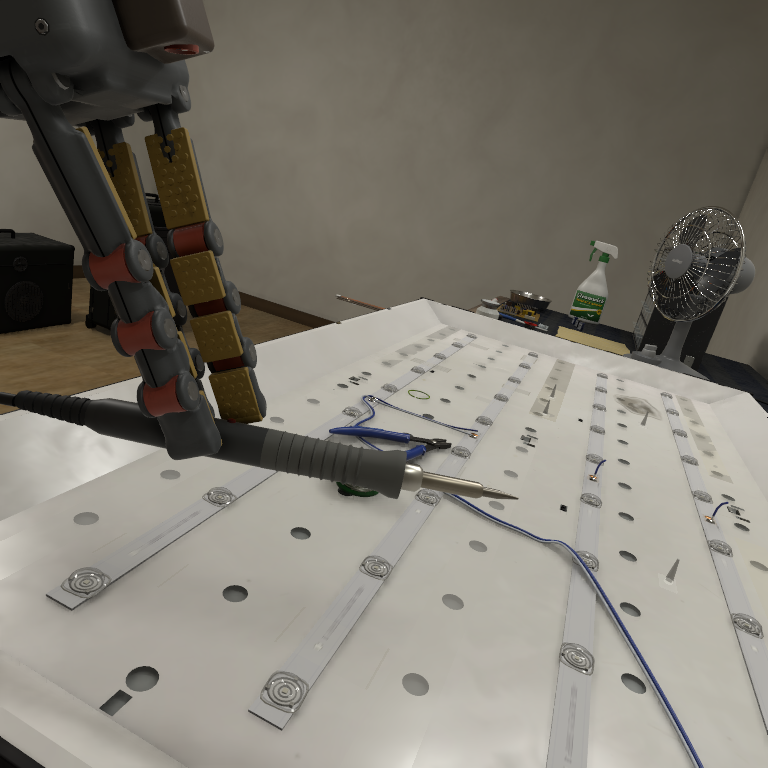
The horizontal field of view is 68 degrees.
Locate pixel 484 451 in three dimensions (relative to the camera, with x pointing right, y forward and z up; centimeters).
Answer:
(10.0, 57.0, -6.7)

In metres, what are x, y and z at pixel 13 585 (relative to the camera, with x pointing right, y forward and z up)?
(-0.182, 0.279, -0.099)

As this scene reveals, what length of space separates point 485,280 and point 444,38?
56.35 inches

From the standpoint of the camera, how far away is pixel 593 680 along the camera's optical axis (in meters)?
0.307

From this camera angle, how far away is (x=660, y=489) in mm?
580

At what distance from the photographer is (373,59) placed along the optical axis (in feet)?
11.601

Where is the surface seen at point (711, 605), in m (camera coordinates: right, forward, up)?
(0.230, 0.400, -0.155)

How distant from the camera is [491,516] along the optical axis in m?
0.443

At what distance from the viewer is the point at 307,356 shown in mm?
682

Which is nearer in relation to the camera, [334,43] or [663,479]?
[663,479]

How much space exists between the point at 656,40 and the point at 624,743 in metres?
3.601

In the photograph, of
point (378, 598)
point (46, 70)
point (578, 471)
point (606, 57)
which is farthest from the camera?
point (606, 57)

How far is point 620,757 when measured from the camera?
26.4 cm

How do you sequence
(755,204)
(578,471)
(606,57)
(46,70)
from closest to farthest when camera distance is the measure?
(46,70) → (578,471) → (755,204) → (606,57)

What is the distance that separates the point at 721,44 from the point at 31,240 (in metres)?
3.580

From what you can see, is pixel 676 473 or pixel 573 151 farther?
pixel 573 151

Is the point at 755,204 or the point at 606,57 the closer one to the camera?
the point at 755,204

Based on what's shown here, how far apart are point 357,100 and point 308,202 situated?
2.349ft

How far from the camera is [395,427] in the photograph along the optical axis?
57.7 cm

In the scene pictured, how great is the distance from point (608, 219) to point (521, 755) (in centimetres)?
342.1

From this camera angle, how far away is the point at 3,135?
3.195 metres

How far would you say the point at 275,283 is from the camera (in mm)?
4138

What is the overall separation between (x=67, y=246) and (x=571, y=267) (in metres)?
2.751
